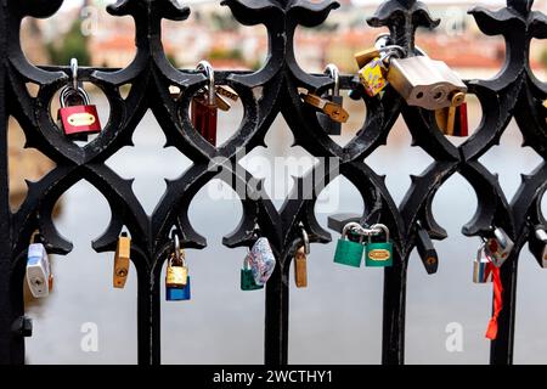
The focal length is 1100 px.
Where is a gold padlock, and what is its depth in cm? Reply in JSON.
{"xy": [122, 260], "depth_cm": 110.0}
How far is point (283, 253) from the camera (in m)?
1.139
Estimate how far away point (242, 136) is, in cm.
111.2
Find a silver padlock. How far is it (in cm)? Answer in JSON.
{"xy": [426, 83], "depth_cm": 109.3}
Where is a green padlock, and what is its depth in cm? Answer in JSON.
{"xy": [349, 248], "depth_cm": 116.4}
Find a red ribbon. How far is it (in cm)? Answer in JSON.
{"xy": [496, 299], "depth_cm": 120.3}
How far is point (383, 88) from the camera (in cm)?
112.9
